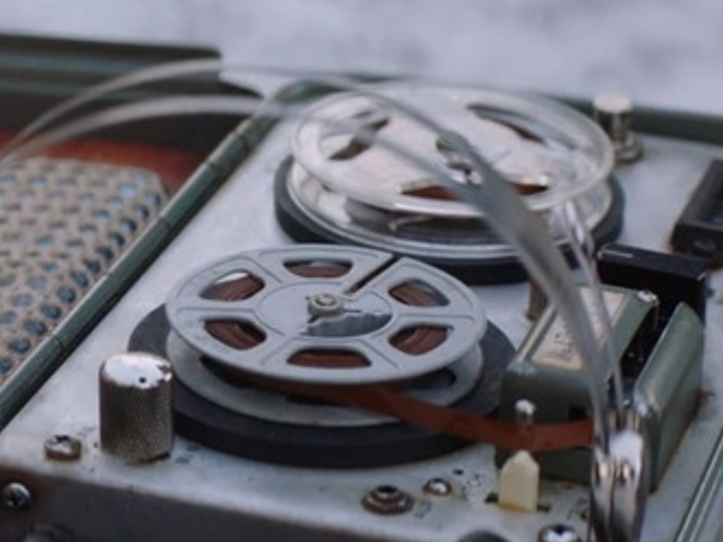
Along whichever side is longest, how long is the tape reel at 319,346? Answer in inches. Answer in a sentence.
Measured along its longest side, the tape reel at 319,346 is about 3.5 inches.
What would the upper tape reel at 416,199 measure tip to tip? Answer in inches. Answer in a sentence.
The object referred to as the upper tape reel at 416,199 is roughly 3.4 inches long.
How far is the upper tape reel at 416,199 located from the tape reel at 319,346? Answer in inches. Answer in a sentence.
The actual distance between the upper tape reel at 416,199 and the tape reel at 319,346 is close to 3.4 inches.
